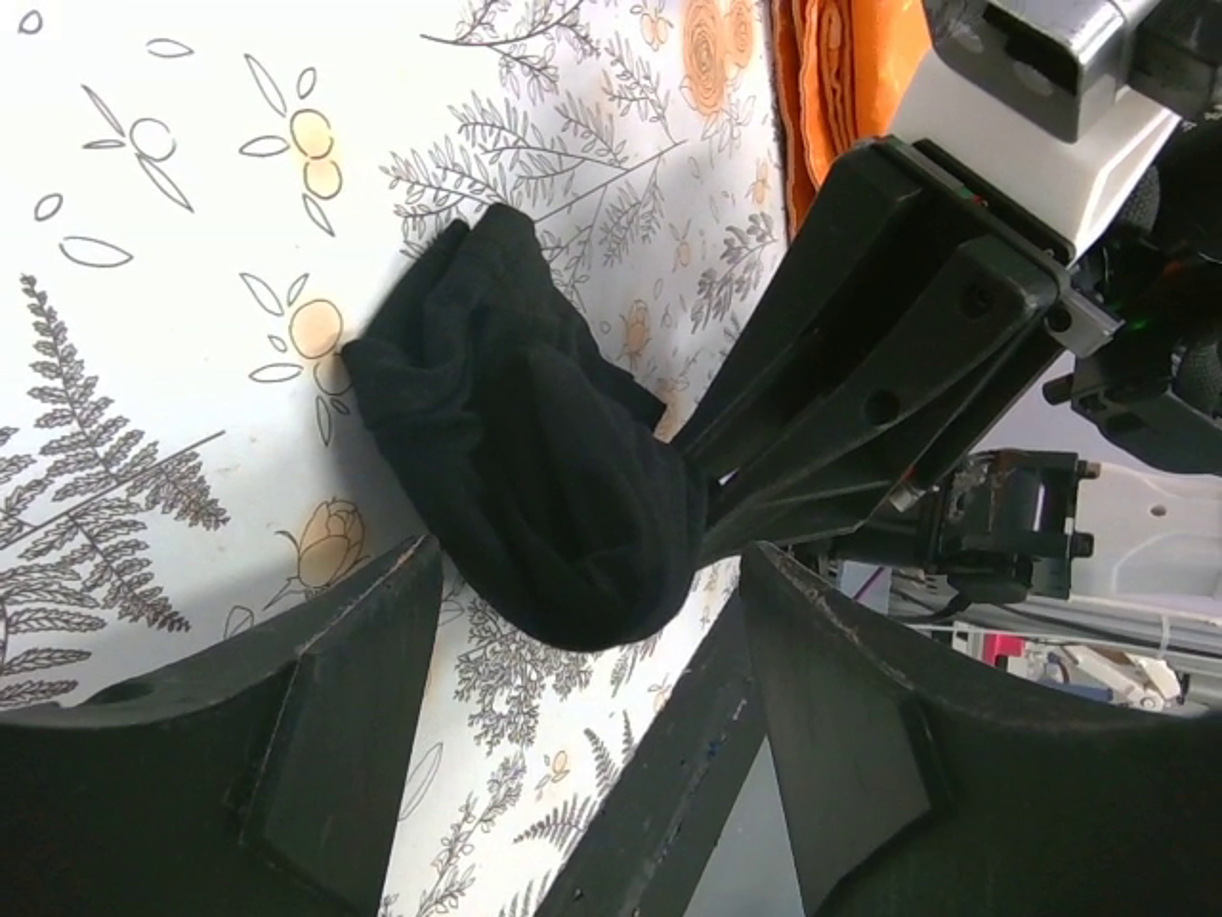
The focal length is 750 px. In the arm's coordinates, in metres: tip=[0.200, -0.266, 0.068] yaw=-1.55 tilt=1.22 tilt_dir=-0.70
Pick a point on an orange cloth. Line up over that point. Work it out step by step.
Orange cloth: at (846, 62)
Where the gripper would land: (541, 549)
Gap right in the picture: about 0.251 m
Gap up in the picture: about 0.189 m
Picture right, in the arm's axes = (cos(yaw), sin(yaw)) = (cos(-1.55), sin(-1.55)) = (0.021, -1.000)
Picture up, in the arm's axes = (-sin(yaw), cos(yaw)) = (1.000, 0.021)
Move = gap right * picture right + gap up * picture up = 0.251 * (0.021, -1.000) + 0.189 * (1.000, 0.021) = (0.194, -0.247) m
New position = tip + move = (0.200, -0.266) + (0.194, -0.247) = (0.394, -0.513) m
Distance to move = sqrt(0.194^2 + (-0.247)^2) = 0.314 m
Already lined up (within 0.02 m)? 0.314 >= 0.02, so no
